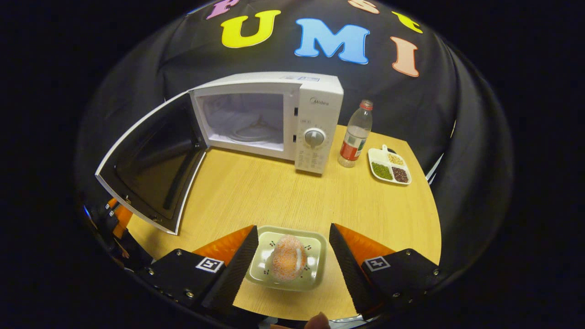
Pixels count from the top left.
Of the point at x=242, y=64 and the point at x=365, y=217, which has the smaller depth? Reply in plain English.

The point at x=242, y=64 and the point at x=365, y=217 differ in depth, and the closer of them is the point at x=365, y=217.

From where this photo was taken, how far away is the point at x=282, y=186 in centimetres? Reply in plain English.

From the lens, the point at x=282, y=186 is about 35.9cm away.

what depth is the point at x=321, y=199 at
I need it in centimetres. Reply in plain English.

Looking through the camera, the point at x=321, y=199 is about 33.5cm away.

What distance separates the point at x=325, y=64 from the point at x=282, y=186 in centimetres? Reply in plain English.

Straight-line distance, the point at x=325, y=64 to the point at x=282, y=186: 59.0cm.

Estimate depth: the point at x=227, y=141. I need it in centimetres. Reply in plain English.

The range from the camera to the point at x=227, y=141 is 40.9cm.

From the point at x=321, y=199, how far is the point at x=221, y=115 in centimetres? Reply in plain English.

The segment joining the point at x=321, y=199 and the point at x=221, y=115 has a length of 46.7cm.

